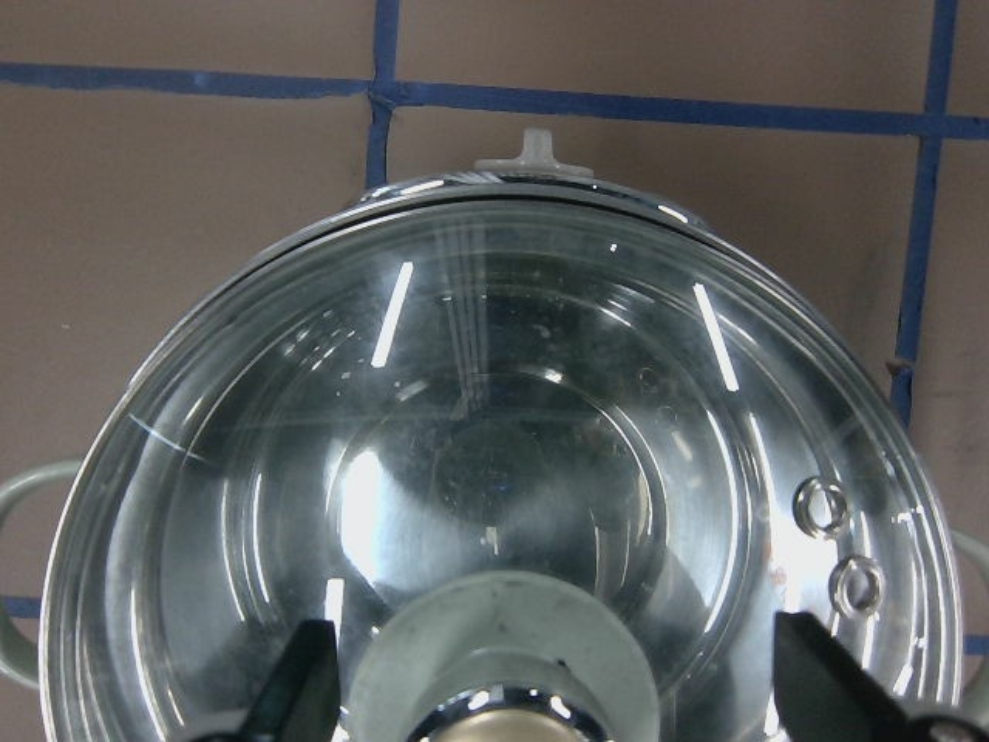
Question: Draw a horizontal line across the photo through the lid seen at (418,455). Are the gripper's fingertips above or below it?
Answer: Below

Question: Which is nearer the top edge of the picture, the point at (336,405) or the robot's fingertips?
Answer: The point at (336,405)

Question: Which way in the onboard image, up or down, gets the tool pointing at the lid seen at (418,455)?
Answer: Up

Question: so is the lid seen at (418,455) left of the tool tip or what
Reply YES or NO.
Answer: YES

